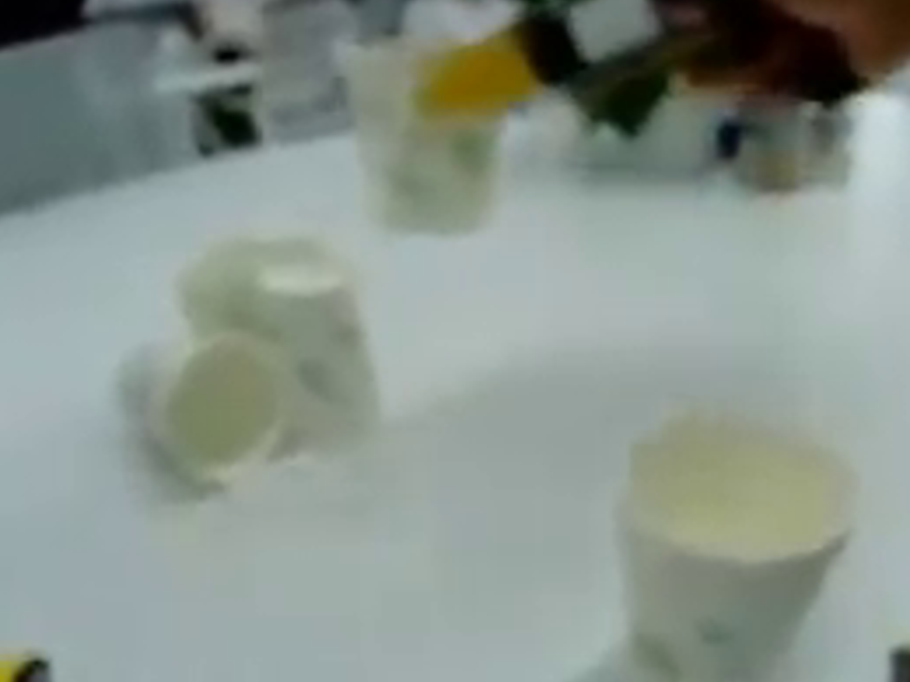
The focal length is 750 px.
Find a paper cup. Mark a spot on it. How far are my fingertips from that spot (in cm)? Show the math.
Where the fingertips would meet: pixel (436, 632), depth ≈ 12.4 cm
Paper cup: pixel (432, 169), depth ≈ 30.5 cm
Forward = object depth - fingertip depth = 30.5 - 12.4 = 18.1 cm
Right of the fingertips ≈ -0.5 cm
Down from the fingertips ≈ -12.4 cm
Total distance = √(forward² + right² + down²) = √(18.1² + (-0.5)² + (-12.4)²) = 21.9 cm
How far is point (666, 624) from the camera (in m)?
0.20
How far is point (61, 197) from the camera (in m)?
1.02
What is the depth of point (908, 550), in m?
0.28
